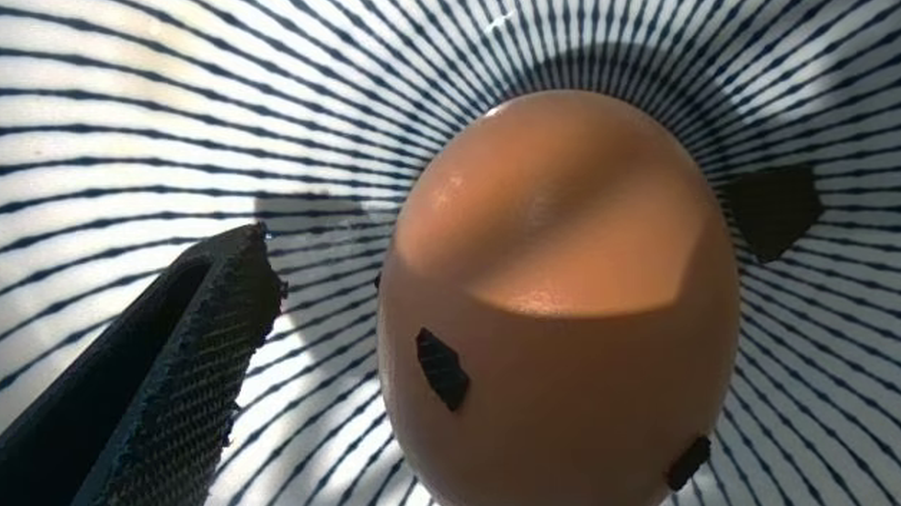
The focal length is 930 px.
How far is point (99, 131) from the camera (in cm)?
12.4
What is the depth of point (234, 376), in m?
0.11
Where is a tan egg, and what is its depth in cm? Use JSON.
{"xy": [557, 316], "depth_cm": 9.8}
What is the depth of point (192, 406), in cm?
9.7
